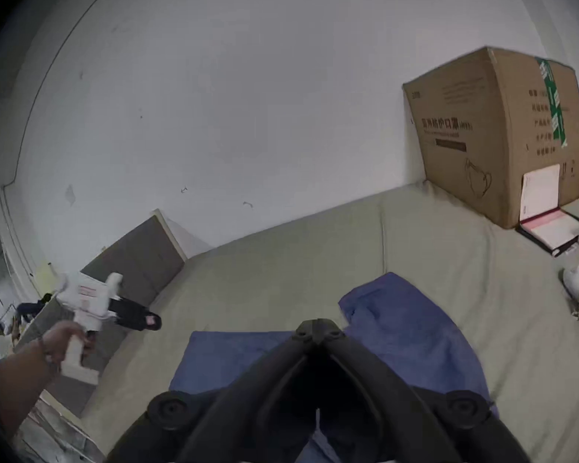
**closer one? the spot at column 362, row 370 / the spot at column 291, row 225
Answer in JSON.**
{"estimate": "spot at column 362, row 370"}

**closer one? the spot at column 216, row 190 / the spot at column 266, row 73
Answer in JSON.**
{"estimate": "spot at column 266, row 73"}

**closer one? the spot at column 204, row 141 / the spot at column 294, row 280
Answer in JSON.**
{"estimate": "spot at column 294, row 280"}

**How far does the camera sit from the spot at column 251, row 116? [cm] Answer in JSON.**
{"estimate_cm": 90.4}

**What is the true 3D distance from the spot at column 266, row 73 to the spot at column 362, row 370? [cm] Answer in JSON.**
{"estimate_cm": 108.8}

**Measure the straight-line distance from the spot at column 294, row 280 to the spot at column 216, row 190. [cm] Answer in JSON.**
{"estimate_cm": 73.0}

